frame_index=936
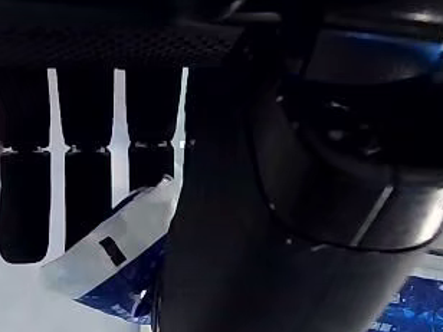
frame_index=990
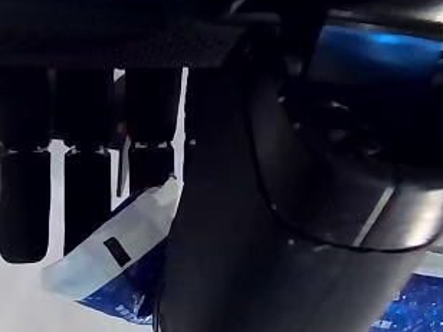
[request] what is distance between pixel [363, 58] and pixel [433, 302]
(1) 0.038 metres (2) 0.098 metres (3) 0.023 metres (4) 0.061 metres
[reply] 2
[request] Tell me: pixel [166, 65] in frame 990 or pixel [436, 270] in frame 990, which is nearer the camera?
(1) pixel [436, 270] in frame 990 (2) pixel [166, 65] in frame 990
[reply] 2
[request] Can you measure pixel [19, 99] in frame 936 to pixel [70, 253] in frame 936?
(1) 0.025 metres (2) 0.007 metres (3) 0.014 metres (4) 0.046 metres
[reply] 4
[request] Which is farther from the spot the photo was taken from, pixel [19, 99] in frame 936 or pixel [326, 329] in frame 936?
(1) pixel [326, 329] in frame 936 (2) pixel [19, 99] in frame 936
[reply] 2
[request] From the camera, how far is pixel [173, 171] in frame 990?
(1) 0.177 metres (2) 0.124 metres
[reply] 2
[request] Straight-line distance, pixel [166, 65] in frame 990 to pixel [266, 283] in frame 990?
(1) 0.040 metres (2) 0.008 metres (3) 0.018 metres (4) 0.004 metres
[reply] 1
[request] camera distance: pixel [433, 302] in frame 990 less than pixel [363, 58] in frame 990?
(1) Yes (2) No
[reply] 2
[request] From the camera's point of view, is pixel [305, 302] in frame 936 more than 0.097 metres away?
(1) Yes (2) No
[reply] 2
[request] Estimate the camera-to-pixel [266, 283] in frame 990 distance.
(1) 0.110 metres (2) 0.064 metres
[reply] 2
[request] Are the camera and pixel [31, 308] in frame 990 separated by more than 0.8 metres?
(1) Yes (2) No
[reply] 2
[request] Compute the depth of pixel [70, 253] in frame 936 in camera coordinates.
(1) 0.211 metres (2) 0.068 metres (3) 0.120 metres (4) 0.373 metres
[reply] 3
